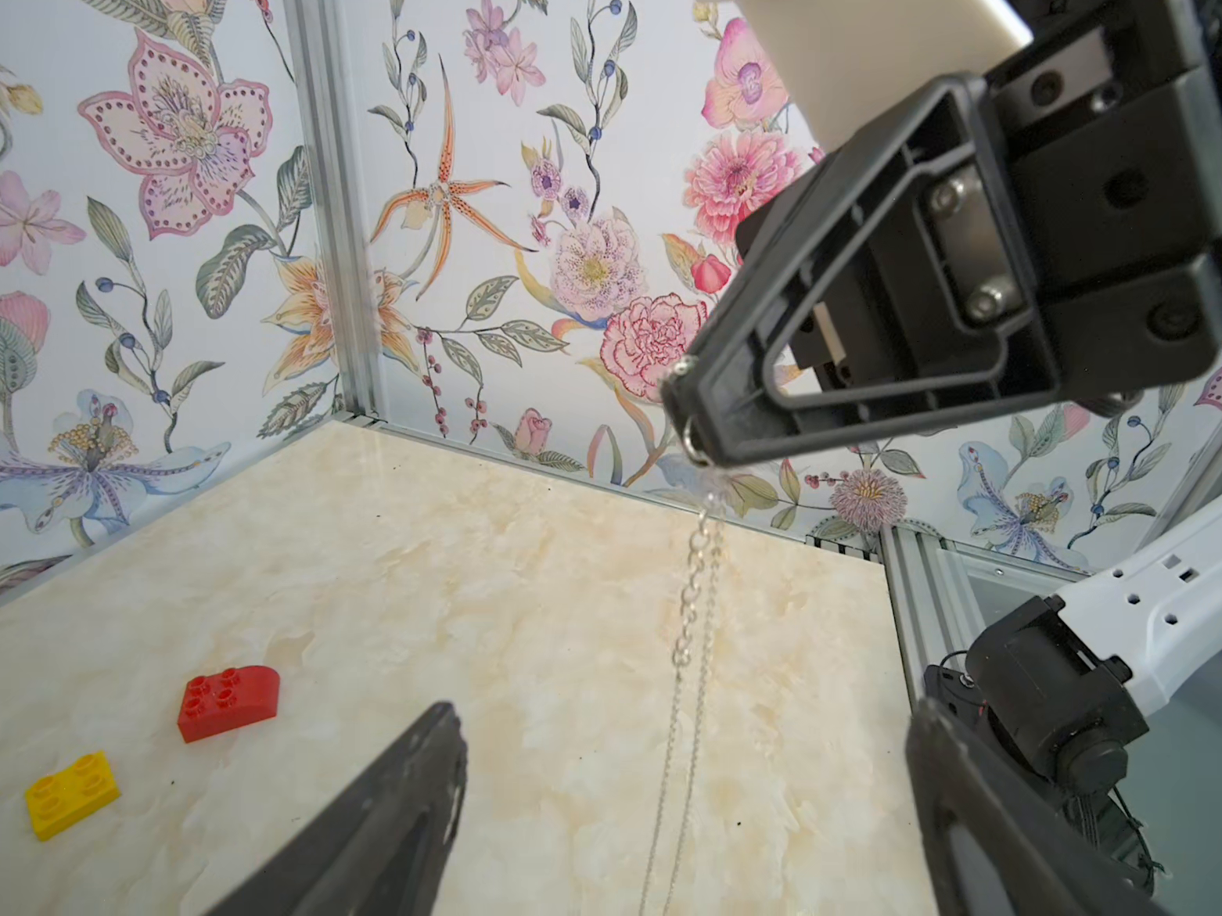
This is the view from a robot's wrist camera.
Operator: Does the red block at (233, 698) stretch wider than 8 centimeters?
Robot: no
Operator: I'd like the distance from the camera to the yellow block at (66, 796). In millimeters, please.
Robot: around 296 millimeters
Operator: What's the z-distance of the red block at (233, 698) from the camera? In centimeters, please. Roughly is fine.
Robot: around 35 centimeters
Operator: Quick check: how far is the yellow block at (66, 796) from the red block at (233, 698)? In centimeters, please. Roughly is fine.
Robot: around 8 centimeters
